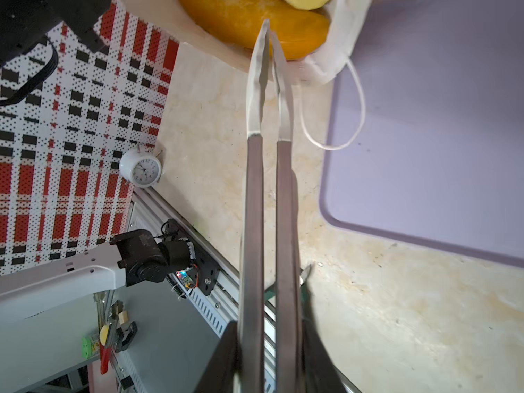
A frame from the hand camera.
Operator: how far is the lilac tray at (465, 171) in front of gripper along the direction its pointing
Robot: Approx. 16.8cm.
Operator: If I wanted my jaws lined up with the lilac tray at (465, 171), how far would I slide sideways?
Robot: Close to 21.2cm to the right.
